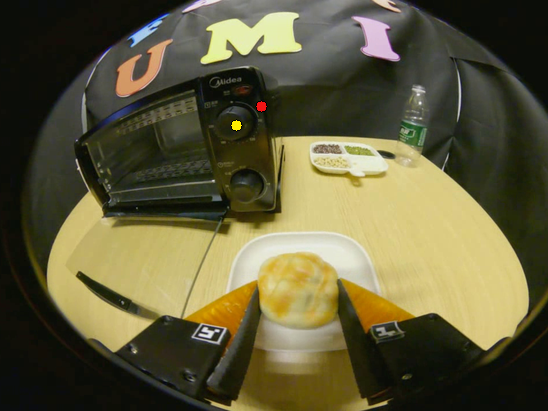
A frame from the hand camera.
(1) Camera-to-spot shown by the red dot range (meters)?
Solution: 0.153 m
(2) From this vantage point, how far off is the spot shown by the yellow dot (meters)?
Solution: 0.158 m
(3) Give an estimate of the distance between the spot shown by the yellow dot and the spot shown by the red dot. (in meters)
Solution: 0.031 m
